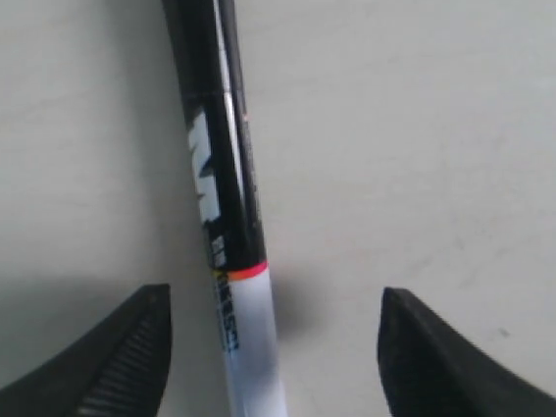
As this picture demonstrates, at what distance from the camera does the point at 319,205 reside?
0.129 m

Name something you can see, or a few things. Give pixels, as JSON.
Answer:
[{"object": "red band", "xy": [242, 273]}]

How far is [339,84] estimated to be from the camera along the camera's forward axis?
120 mm

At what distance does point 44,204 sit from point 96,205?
0.013 metres

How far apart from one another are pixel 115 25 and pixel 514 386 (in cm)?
10.9

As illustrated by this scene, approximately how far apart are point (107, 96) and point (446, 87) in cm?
8.4

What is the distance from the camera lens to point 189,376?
0.463 feet

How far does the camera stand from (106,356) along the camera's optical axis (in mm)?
83

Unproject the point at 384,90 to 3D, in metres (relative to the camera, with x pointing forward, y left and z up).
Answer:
(0.121, -0.027, 0.030)

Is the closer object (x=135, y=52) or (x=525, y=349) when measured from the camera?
(x=135, y=52)

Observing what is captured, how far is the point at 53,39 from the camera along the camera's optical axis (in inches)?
4.45

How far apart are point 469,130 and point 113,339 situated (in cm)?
9.8

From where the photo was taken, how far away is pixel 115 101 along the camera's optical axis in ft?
0.387

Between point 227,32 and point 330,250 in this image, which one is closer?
point 227,32

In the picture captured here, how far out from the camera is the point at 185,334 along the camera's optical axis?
13.7cm

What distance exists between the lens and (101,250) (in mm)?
128

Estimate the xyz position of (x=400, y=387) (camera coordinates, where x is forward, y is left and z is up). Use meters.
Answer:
(0.105, -0.026, -0.038)
